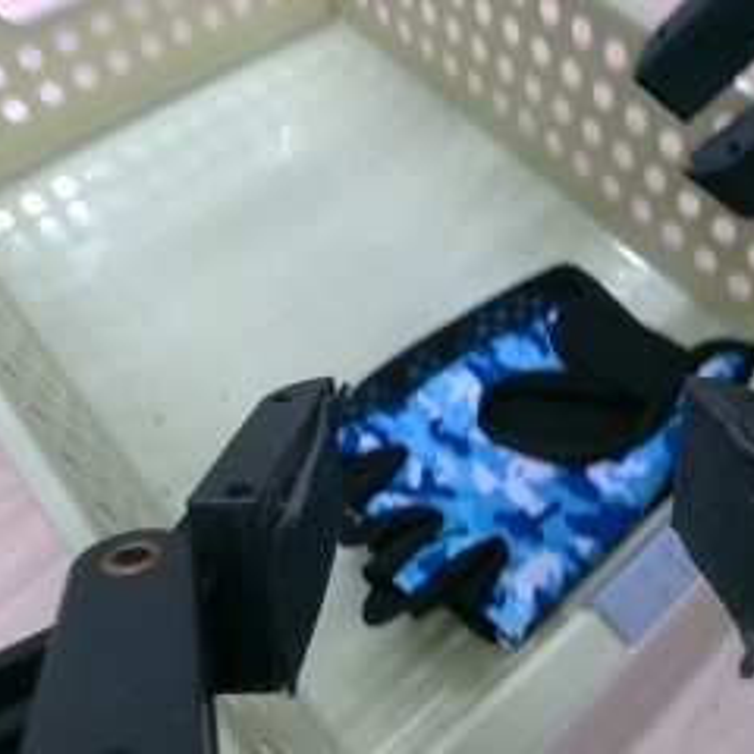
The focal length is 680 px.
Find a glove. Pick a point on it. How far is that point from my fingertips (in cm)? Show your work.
Where the fingertips would meet: at (513, 422), depth: about 11.4 cm
Glove: at (513, 428), depth: about 19.9 cm
Ahead = object depth - fingertip depth = 19.9 - 11.4 = 8.5 cm
Right of the fingertips: about 0.7 cm
Down from the fingertips: about 0.7 cm
Total distance = sqrt(ahead^2 + right^2 + down^2) = sqrt(8.5^2 + 0.7^2 + 0.7^2) = 8.6 cm
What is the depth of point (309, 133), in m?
0.293
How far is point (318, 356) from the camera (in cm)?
24.2
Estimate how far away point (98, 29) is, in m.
0.268
